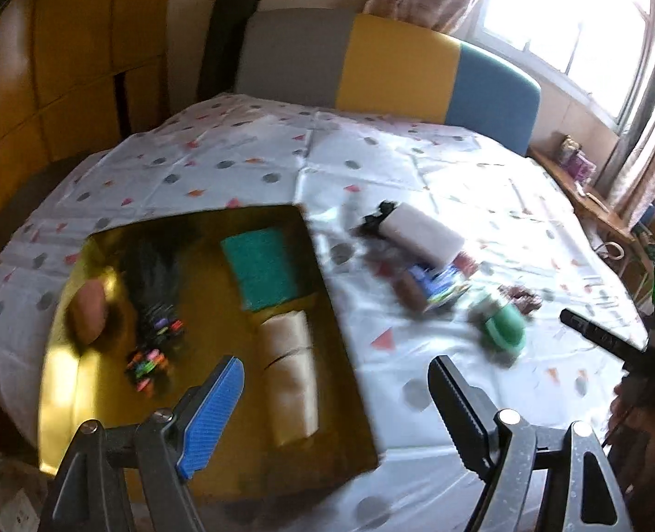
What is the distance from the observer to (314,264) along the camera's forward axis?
27.0cm

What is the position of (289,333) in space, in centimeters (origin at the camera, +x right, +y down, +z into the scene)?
(-3.1, 5.4, 22.2)

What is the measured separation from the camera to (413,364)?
26.0cm

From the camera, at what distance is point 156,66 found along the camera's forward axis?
0.899 meters

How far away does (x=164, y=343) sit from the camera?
217 mm

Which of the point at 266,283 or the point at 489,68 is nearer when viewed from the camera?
the point at 266,283

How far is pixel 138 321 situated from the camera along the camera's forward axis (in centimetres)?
21.0

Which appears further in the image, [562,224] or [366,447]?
[562,224]

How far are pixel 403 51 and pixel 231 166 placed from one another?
0.739m

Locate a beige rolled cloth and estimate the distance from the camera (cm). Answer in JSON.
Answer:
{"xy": [290, 373], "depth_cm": 20.1}

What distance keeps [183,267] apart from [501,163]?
2.474 ft

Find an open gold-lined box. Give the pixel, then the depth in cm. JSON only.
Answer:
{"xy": [333, 328], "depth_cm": 23.2}

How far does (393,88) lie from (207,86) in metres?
0.707

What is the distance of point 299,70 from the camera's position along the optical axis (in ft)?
2.629

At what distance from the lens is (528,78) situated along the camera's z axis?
69.9cm

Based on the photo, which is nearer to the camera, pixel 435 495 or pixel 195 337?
pixel 435 495

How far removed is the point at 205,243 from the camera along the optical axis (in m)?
0.318

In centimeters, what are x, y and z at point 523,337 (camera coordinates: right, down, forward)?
(24.6, 8.8, 28.6)

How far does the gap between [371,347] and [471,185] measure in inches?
19.25
